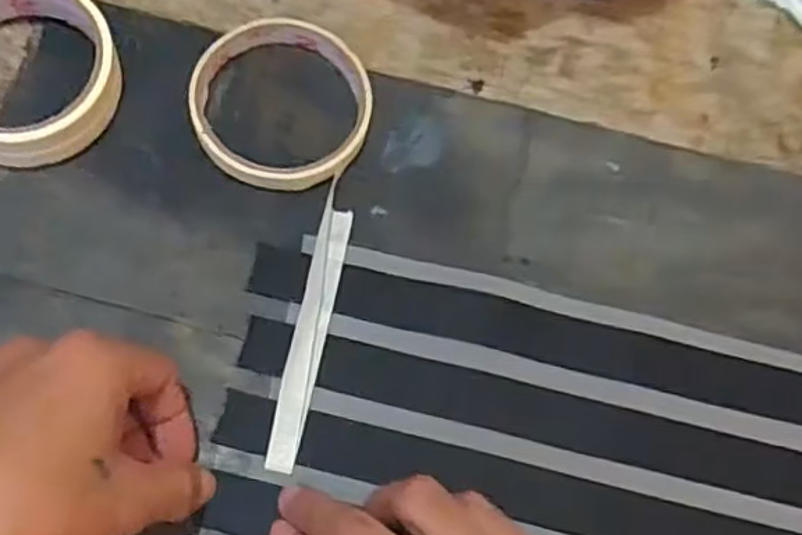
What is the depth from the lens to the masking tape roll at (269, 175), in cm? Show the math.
Edge pixels: (186, 103), (373, 103)
True size parallel to the image plane ≈ 9.0 cm
Size in the image = 373 - 186 = 187 px
Focal length ≈ 810 px
Distance = focal length × true size / size in the image = 810 × 9.0 / 187 = 39.0 cm
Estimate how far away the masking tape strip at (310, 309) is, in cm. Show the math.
Edge pixels: (338, 178), (267, 470)
True size parallel to the image plane ≈ 13.6 cm
Size in the image = √((338 - 267)² + (470 - 178)²) = 301 px
Distance = focal length × true size / size in the image = 810 × 13.6 / 301 = 36.6 cm
